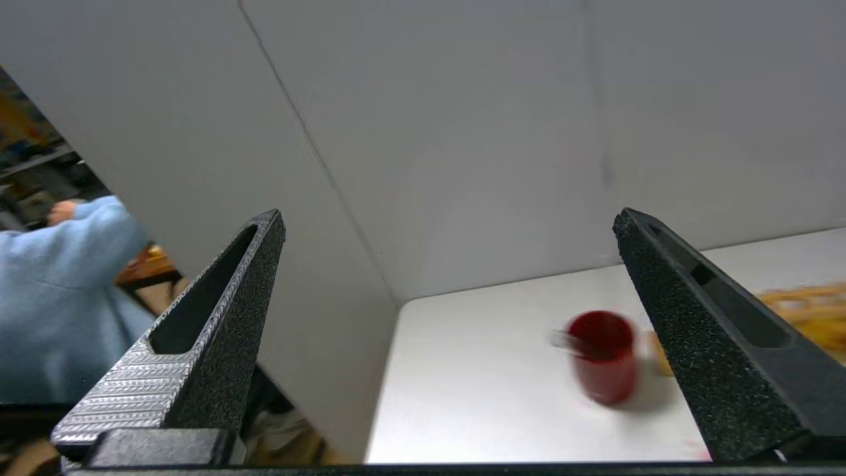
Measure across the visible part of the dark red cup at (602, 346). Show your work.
Real size ≈ 11.1 cm
Endpoints: (595, 311), (615, 403)
Apparent size = √((615 − 595)² + (403 − 311)²) = 94 px
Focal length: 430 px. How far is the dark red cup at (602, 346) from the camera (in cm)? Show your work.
Depth = focal length × real size ÷ apparent size = 430 × 11.1 ÷ 94 = 50.8 cm
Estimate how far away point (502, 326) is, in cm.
68.1
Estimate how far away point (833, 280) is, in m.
0.54
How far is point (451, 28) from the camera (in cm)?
52.8
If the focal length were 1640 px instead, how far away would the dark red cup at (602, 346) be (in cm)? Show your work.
Depth = focal length × real size ÷ apparent size = 1640 × 11.1 ÷ 94 = 193.7 cm
